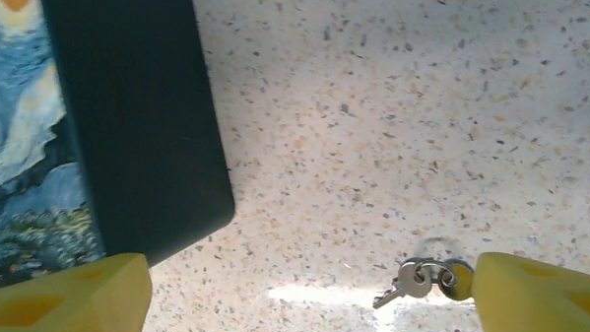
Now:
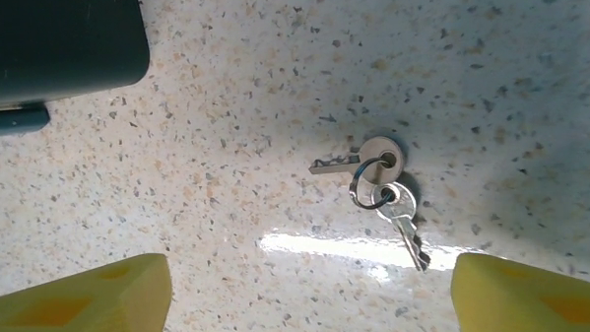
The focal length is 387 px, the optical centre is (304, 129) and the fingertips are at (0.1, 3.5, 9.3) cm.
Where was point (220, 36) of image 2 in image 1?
[295, 201]
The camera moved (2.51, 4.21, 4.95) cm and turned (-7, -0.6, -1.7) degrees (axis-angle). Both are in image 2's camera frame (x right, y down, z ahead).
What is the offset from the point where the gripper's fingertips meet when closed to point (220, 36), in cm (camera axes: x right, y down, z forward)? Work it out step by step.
Match in image 1: (295, 201)
Lens distortion: small
Corrected for the turn = (295, 201) rotated by (7, 0.6, 1.7) degrees = (298, 153)
Shift in y = 153 - 36 = 117 px
Pixels from centre = 153 - 129 = 24 px
Depth = (focal length * move down - pixels from centre * move ahead) / shift = (387 * 4.21 - 24 * 4.95) / 117 = (1629.27 - 118.8) / 117 = 1510.47 / 117 = 12.9 cm
Right of the camera = (x - centre x) * depth / focal length = (220 - 304) * 12.9 / 387 = -2.8 cm
Down from the camera = (y - centre y) * depth / focal length = (36 - 129) * 12.9 / 387 = -3.1 cm
Offset = (right, down, depth) - fingertips = (-2.8, -3.1, 12.9) - (0.1, 3.5, 9.3) = (-2.9, -6.6, 3.6) cm
Is that point where the fingertips would close? no
